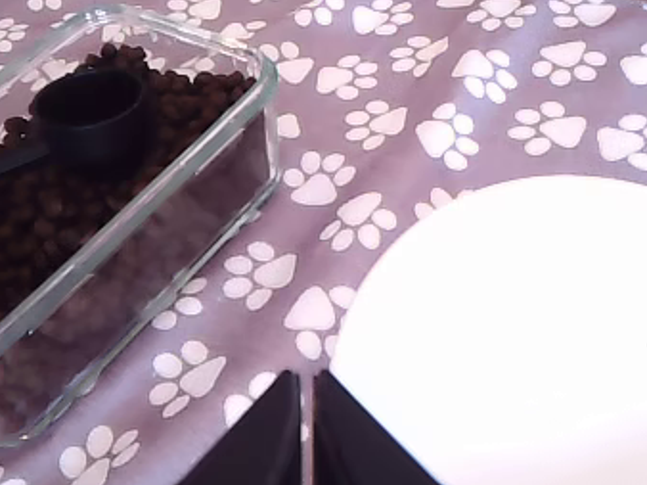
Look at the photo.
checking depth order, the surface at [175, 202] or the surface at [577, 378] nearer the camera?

the surface at [577, 378]

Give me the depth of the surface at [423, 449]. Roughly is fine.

roughly 24 centimeters

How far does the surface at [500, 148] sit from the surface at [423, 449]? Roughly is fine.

roughly 18 centimeters

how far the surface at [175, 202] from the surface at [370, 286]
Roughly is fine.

roughly 12 centimeters

